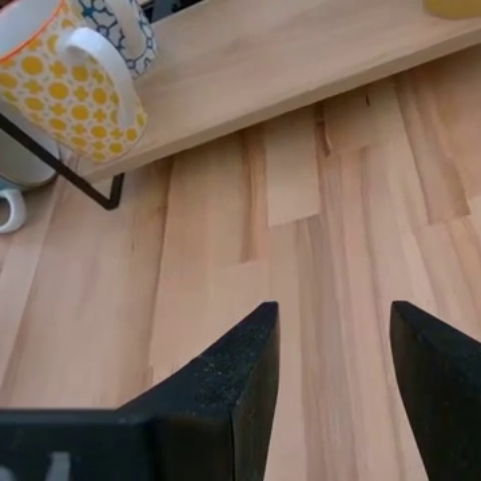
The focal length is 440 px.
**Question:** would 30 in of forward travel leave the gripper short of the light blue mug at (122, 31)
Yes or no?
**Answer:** no

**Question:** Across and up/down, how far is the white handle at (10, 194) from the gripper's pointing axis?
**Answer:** To center the white handle at (10, 194) on the tool axis, the gripper moves 11.5 in to the left and 1.9 in down.

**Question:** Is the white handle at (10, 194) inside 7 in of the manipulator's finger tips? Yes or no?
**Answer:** no

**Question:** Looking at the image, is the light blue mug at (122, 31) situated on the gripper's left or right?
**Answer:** Left for the light blue mug at (122, 31).

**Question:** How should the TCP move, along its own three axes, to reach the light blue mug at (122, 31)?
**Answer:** You'd move 6.4 in to the left, 3.8 in up and 12.5 in forward.

